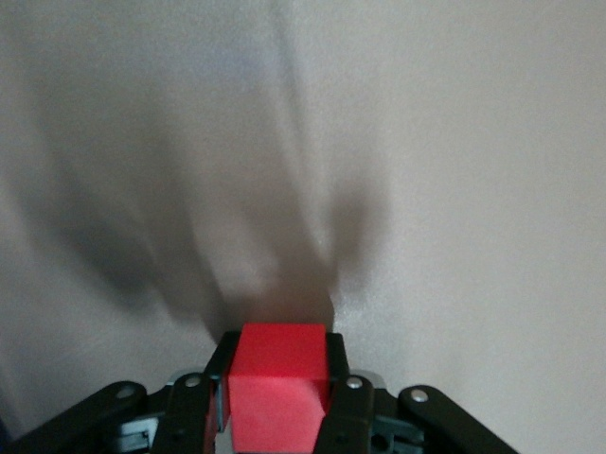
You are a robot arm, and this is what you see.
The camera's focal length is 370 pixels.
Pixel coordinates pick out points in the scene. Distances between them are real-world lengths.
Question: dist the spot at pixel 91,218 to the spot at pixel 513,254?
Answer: Roughly 180 mm

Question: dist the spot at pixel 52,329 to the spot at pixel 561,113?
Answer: Roughly 229 mm

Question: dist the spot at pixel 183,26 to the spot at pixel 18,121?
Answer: Roughly 70 mm

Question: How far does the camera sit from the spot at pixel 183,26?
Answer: Roughly 125 mm

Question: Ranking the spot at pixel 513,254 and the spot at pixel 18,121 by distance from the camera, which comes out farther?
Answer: The spot at pixel 513,254

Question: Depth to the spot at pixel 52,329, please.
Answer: Roughly 159 mm

